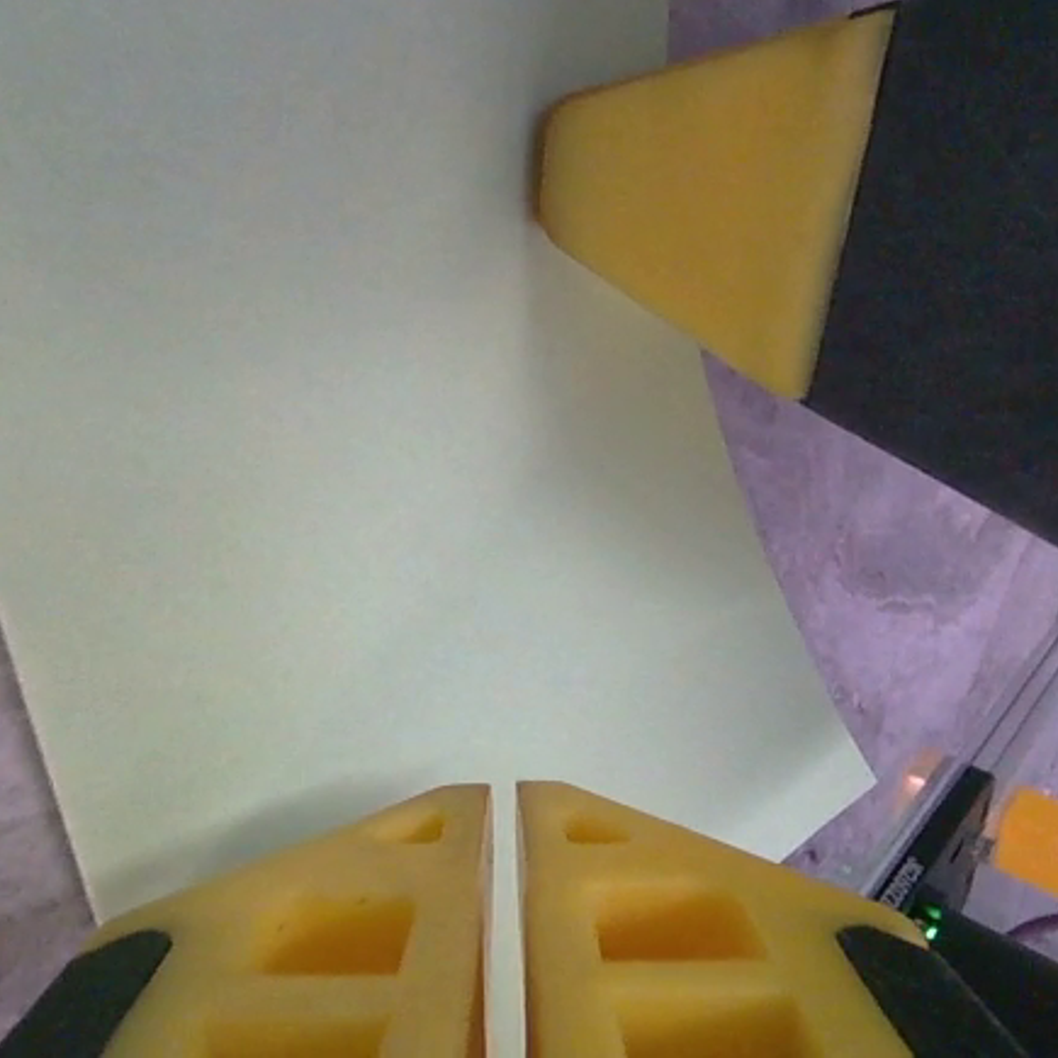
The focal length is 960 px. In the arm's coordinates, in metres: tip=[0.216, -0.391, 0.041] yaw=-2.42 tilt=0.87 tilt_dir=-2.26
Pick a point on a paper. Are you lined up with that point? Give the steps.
Paper: pixel (353, 504)
Where the gripper would land, going straight down: (327, 736)
Gap right in the picture ~ 0.005 m
Gap up in the picture ~ 0.027 m
Picture right, in the arm's axes = (cos(yaw), sin(yaw)) = (cos(-2.42), sin(-2.42)) = (-0.751, -0.661)
Picture up, in the arm's axes = (-sin(yaw), cos(yaw)) = (0.661, -0.751)
Move = gap right * picture right + gap up * picture up = 0.005 * (-0.751, -0.661) + 0.027 * (0.661, -0.751) = (0.014, -0.024) m
New position = tip + move = (0.216, -0.391) + (0.014, -0.024) = (0.230, -0.415) m
Length of the move = sqrt(0.014**2 + (-0.024)**2) = 0.028 m
Lined up (within 0.02 m)? 0.028 >= 0.02, so no
